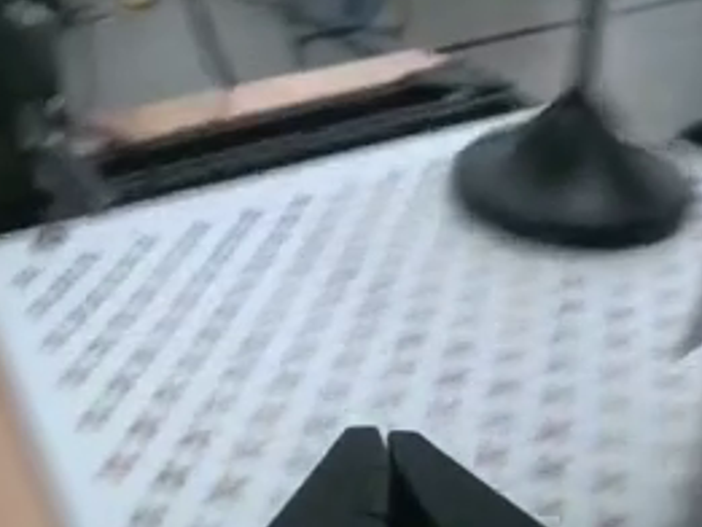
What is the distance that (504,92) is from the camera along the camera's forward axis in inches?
26.30

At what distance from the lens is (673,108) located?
2.82 m

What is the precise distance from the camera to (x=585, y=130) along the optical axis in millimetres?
250

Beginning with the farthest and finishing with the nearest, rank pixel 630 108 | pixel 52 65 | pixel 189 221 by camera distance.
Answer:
pixel 630 108 → pixel 52 65 → pixel 189 221

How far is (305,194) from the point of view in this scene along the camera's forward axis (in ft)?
0.86

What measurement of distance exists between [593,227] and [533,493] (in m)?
0.09

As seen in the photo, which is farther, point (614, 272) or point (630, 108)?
point (630, 108)

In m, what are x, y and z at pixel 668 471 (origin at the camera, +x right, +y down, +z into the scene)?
(0.059, 0.039, 0.164)

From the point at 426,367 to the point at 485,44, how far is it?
3433 millimetres

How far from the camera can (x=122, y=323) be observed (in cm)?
20.5

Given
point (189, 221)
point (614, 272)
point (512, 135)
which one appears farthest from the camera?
point (512, 135)

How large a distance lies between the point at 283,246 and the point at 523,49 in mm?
3358

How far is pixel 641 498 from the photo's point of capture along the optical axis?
158 mm

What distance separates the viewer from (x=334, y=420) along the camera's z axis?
0.18 metres

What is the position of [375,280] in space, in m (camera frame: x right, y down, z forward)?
(0.006, 0.005, 0.221)

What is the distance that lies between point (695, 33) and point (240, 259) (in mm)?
3566

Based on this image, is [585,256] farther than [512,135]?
No

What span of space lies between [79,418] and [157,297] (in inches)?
1.80

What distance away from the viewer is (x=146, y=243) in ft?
0.78

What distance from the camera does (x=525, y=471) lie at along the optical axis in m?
0.16

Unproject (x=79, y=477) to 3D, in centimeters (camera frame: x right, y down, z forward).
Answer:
(-5.2, 4.1, 16.1)

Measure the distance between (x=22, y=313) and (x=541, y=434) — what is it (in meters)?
0.12
